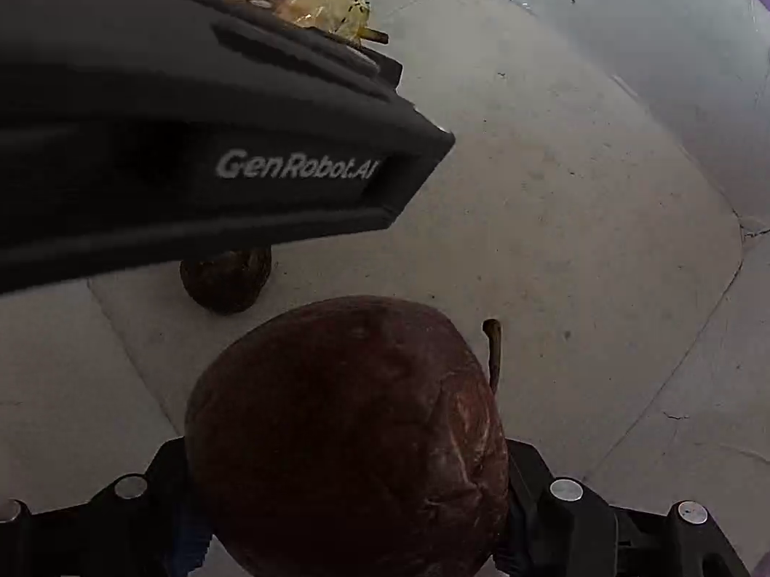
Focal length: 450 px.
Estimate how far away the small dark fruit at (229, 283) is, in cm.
17.5
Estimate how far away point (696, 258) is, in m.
0.178
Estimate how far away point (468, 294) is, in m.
0.181
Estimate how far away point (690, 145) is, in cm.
18.6
